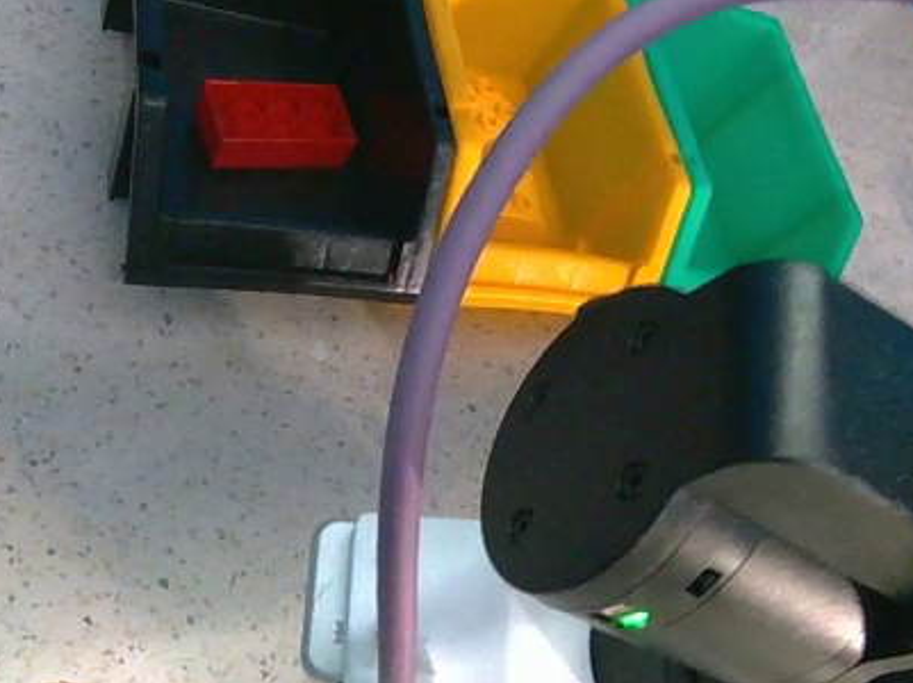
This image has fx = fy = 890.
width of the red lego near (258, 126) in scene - 3.7 cm.
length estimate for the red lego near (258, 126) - 6.6 cm.
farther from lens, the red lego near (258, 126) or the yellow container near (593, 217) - The yellow container.
